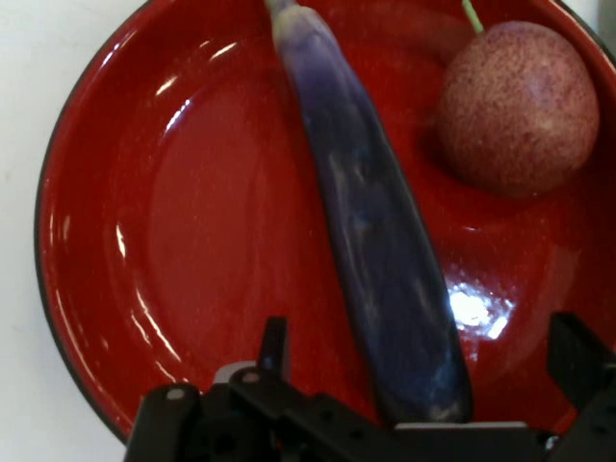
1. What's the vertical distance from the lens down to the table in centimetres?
25.1
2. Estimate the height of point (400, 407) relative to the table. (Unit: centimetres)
3.8
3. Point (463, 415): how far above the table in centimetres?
3.6
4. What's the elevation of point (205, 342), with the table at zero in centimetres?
0.0
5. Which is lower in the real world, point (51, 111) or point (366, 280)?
point (51, 111)
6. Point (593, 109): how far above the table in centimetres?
4.6
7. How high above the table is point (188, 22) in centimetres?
2.7
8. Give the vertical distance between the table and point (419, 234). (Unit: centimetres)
3.9
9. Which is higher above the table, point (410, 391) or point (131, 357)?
point (410, 391)
